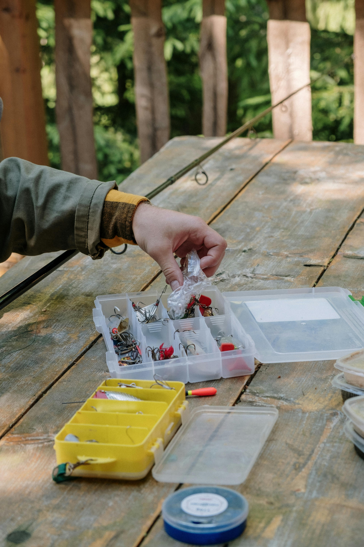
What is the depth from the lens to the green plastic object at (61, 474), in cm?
160.7
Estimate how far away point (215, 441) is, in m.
1.637
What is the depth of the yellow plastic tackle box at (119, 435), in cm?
162.7
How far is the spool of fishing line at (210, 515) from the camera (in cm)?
152.7
